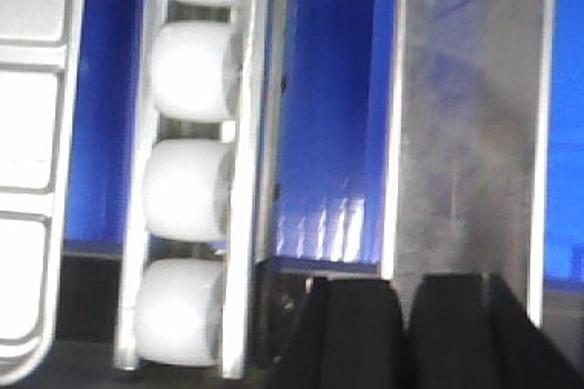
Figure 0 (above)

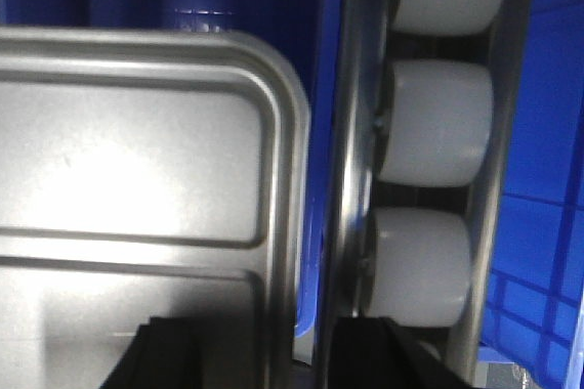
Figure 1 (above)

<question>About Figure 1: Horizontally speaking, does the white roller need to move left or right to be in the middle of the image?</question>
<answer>left</answer>
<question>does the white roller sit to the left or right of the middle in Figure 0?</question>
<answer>left</answer>
